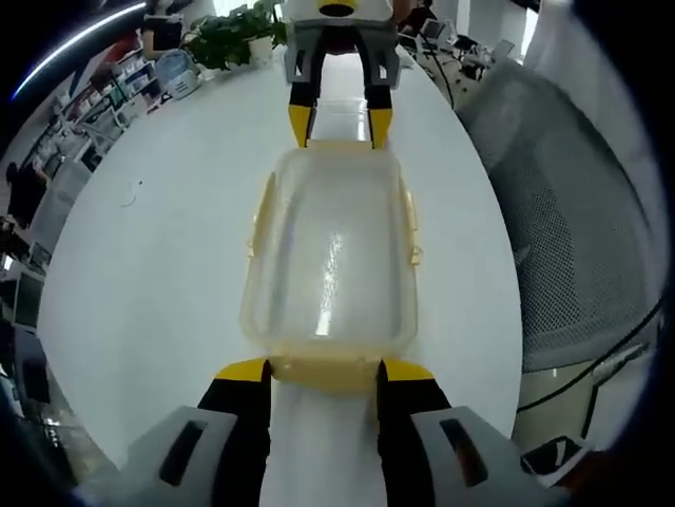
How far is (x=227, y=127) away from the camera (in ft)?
1.08

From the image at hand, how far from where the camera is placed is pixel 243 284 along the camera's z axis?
0.633 feet

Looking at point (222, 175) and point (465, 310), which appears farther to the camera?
point (222, 175)

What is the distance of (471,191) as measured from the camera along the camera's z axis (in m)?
0.22

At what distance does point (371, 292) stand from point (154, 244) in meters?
0.28

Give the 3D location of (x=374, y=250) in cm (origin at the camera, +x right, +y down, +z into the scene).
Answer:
(3.3, -0.4, 17.6)

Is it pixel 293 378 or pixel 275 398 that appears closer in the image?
pixel 293 378

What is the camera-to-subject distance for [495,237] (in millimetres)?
193

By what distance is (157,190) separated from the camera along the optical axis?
0.28 meters

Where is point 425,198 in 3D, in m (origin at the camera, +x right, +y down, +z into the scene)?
(0.098, -0.062, 0.220)

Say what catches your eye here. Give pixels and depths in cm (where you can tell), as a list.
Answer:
- white table (158, 275): 20.6 cm
- clear plastic container (329, 255)
- potted plant (232, 38)
- grey mesh chair (575, 231)

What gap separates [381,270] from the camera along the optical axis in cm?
17.0

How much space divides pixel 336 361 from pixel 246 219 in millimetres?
179

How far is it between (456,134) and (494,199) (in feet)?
0.44

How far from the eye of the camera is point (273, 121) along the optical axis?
12.37 inches

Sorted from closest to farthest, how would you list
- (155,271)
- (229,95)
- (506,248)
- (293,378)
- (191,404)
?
(293,378)
(191,404)
(506,248)
(155,271)
(229,95)

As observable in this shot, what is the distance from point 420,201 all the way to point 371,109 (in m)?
0.11

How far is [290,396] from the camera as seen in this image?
5.85 inches
